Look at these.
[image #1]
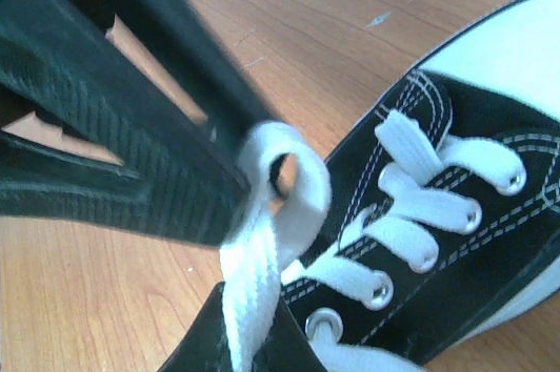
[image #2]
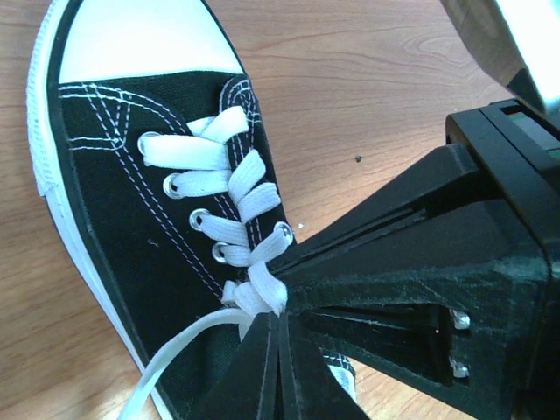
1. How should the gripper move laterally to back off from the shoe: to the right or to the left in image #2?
right
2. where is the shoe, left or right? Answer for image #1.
right
